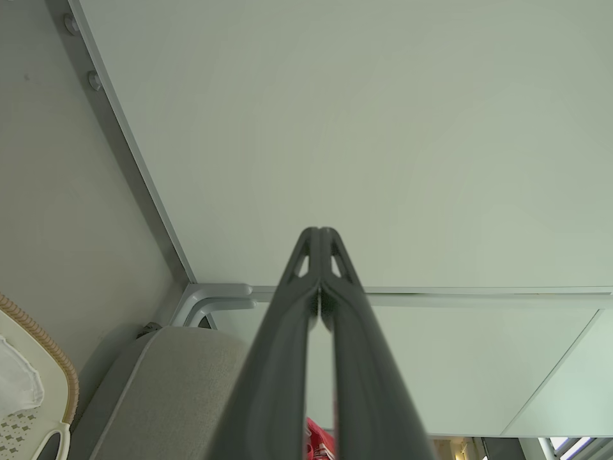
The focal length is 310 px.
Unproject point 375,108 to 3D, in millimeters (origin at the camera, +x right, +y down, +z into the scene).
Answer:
(121, -212, 548)

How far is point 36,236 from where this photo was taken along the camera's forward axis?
0.524m

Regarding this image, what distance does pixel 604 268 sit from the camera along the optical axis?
639 mm

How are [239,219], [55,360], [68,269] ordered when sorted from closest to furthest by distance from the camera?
[55,360] < [68,269] < [239,219]

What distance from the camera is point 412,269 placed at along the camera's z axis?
2.314 ft

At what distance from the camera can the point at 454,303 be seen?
73.8 cm

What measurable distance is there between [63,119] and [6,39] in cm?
13.8

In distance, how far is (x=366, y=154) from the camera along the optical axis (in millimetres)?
626

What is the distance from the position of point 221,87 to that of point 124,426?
65.5 centimetres

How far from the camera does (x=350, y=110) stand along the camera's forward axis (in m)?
0.591

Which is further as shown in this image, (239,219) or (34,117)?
(239,219)

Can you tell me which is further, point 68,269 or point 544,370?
point 544,370

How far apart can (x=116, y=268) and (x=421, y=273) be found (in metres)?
0.707

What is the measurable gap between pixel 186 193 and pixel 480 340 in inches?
32.66

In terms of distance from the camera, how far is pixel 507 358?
831 mm

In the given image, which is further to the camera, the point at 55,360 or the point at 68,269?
the point at 68,269

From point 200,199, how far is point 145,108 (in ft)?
0.690

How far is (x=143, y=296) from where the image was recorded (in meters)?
0.800

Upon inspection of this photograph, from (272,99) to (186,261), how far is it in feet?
1.567

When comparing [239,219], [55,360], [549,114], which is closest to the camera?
[55,360]

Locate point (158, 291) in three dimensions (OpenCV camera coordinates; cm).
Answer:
(-41.7, 17.2, 86.8)

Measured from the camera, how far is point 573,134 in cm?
50.5

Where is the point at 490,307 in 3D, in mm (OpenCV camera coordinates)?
(446, 188, 728)
